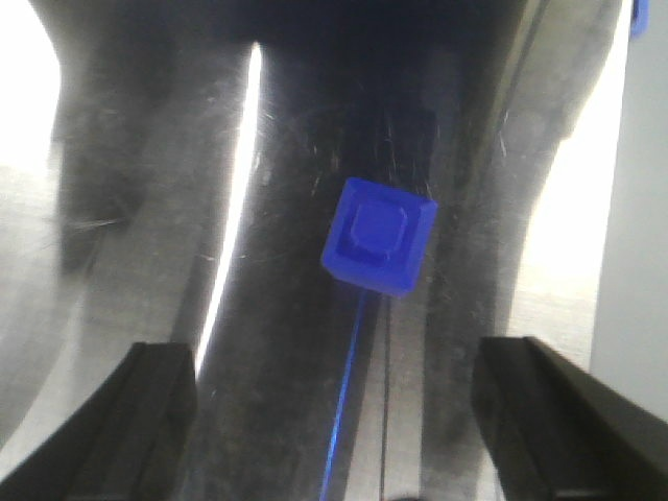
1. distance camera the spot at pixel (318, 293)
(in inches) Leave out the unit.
12.1
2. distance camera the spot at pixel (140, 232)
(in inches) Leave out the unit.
12.6
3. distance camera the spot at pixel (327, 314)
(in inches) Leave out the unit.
12.0
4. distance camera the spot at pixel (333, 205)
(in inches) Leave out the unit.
12.5
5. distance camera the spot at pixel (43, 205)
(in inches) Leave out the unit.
12.9
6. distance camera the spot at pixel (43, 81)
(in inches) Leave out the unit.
13.6
